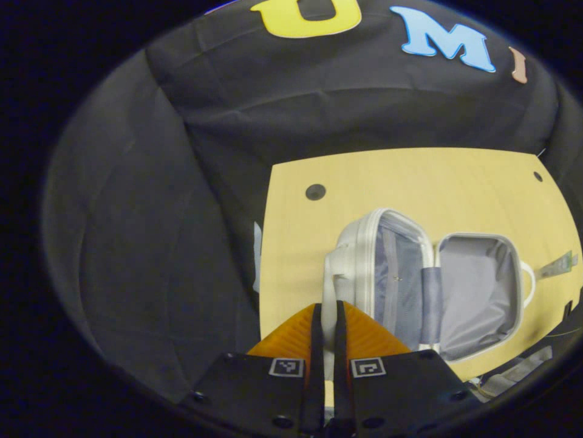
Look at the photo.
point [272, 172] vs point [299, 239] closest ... point [299, 239]
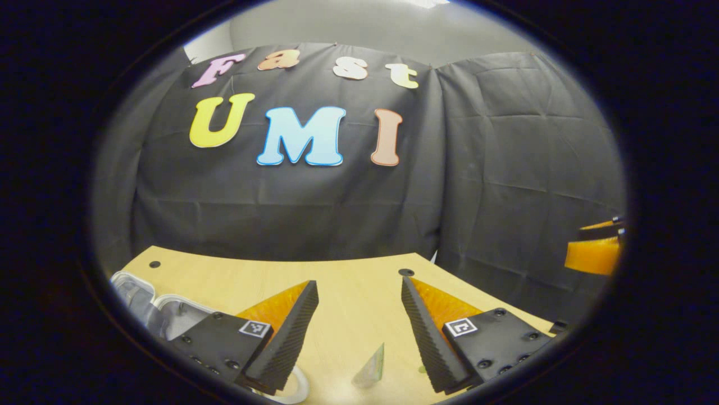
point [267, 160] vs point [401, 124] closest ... point [267, 160]
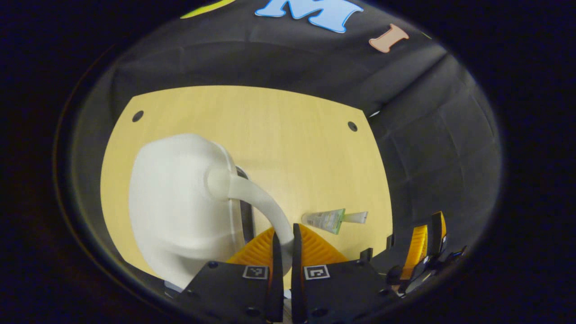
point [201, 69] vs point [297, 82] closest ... point [201, 69]
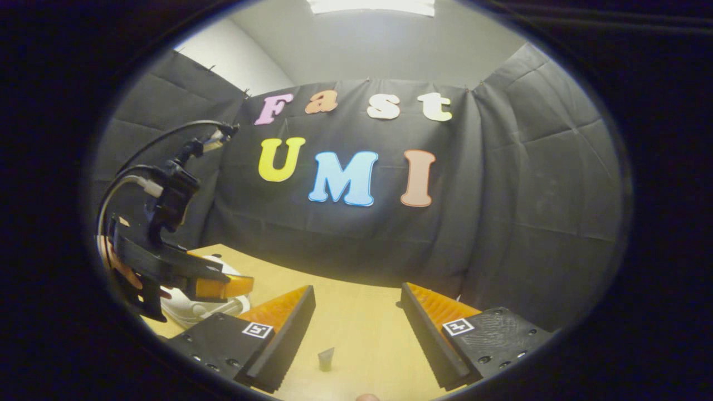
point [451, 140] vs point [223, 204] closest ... point [451, 140]
